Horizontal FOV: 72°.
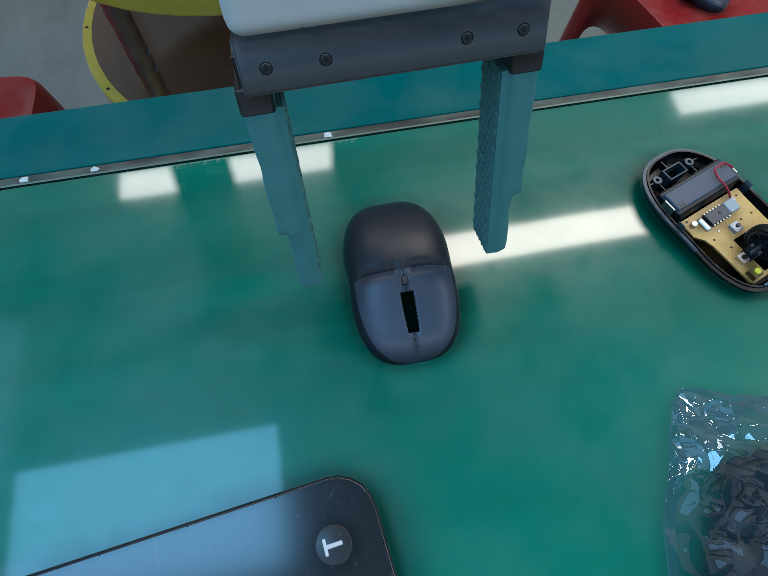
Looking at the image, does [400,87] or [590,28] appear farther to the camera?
[590,28]

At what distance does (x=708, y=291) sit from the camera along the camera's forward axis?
320 mm

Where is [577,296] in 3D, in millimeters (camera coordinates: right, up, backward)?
(116, -5, -319)

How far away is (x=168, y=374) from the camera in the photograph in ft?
0.985

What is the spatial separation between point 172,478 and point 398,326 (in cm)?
14.2

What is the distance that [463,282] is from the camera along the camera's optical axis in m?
0.323

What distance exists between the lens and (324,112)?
0.379 meters

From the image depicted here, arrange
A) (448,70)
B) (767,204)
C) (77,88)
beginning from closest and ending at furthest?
1. (767,204)
2. (448,70)
3. (77,88)

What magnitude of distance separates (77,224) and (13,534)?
181 mm

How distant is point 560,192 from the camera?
35.0 centimetres

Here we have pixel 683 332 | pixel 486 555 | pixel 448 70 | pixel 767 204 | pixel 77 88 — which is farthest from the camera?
pixel 77 88

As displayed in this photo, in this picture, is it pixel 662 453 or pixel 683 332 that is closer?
pixel 662 453

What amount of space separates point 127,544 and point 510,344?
219 millimetres

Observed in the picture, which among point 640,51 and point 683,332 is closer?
point 683,332

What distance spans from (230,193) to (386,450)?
19.3 centimetres

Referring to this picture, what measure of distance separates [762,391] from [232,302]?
30.5 cm

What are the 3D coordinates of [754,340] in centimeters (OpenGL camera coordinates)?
(21.4, -3.0, -30.7)

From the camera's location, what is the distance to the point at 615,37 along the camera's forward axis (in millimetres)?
409

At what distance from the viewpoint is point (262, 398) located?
294 millimetres

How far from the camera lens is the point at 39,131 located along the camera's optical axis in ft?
1.222

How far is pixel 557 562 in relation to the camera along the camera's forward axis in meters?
0.260

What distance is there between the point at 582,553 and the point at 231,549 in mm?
169

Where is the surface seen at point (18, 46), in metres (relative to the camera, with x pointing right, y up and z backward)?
(-1.000, 0.661, -1.458)
